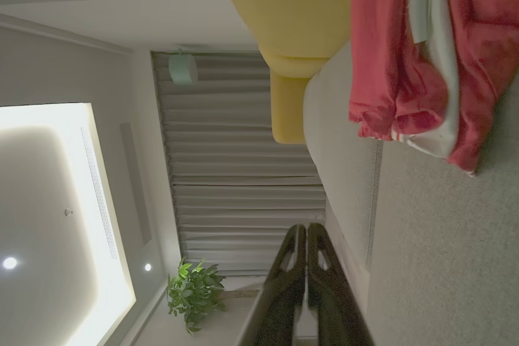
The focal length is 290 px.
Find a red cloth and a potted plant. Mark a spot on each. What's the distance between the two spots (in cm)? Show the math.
Red cloth: pixel (397, 101), depth ≈ 17.8 cm
Potted plant: pixel (196, 288), depth ≈ 335.4 cm
Gap in the image plane ≈ 161.1 cm
Depth gap = 335.4 - 17.8 = 317.6 cm
Straight-line distance = sqrt(gap in the image plane^2 + depth gap^2) = sqrt(161.1^2 + 317.6^2) = 356.1 cm
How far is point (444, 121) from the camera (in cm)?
17.0
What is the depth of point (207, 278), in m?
3.387
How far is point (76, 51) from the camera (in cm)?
251.1
